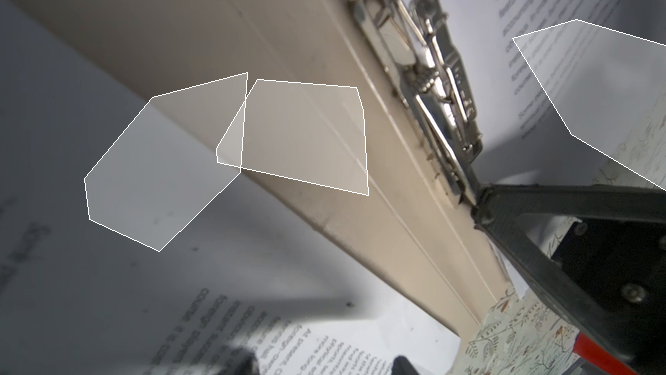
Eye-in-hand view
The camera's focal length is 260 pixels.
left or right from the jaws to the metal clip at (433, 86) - Right.
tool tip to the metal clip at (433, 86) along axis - 2.9 cm.
